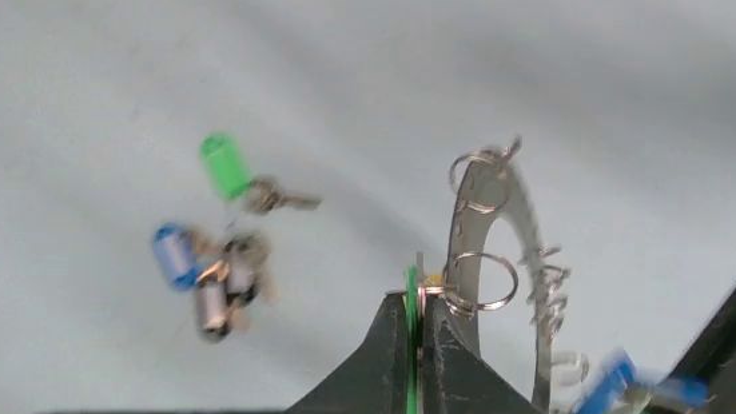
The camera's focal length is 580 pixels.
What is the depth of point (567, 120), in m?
0.41
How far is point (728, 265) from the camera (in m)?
0.42
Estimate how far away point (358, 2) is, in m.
0.41
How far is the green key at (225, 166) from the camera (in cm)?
41.6
